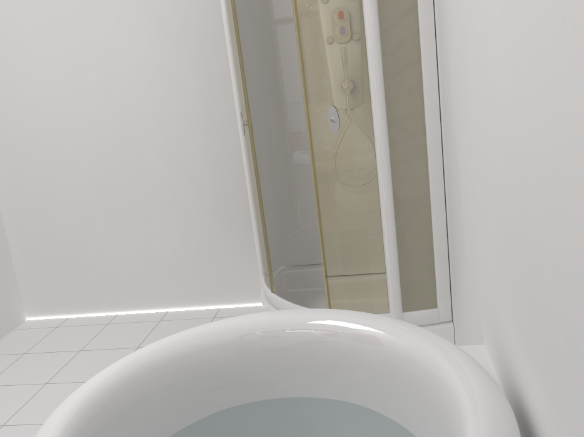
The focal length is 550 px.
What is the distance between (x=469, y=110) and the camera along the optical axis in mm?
1476

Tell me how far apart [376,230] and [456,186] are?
452 mm

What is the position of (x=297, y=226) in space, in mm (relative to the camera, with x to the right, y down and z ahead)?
(31, 45, 3174)

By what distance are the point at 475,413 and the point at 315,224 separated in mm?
2164

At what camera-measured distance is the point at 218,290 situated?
337 cm

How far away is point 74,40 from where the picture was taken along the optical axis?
3.09 metres

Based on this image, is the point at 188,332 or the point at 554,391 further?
the point at 188,332

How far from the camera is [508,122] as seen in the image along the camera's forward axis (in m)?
1.07

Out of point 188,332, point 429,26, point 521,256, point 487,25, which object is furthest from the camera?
point 429,26

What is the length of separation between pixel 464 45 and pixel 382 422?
1001mm

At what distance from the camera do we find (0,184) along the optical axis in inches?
133

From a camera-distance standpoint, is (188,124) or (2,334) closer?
(188,124)

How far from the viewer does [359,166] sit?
2161 millimetres

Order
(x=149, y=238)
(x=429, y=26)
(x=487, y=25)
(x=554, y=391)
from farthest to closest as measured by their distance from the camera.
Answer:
(x=149, y=238)
(x=429, y=26)
(x=487, y=25)
(x=554, y=391)

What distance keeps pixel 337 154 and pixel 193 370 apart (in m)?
1.05

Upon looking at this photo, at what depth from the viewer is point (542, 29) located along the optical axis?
2.67ft

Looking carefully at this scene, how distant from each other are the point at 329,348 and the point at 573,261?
822 mm

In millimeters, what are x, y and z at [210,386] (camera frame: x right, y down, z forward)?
(-219, 451, 1496)

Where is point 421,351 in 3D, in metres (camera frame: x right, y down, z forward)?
(0.30, 0.31, 1.29)

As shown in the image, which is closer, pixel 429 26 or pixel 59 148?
pixel 429 26

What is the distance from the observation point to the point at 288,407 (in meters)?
1.49

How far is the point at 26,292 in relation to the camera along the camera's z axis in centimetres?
355

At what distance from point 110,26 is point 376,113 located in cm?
176
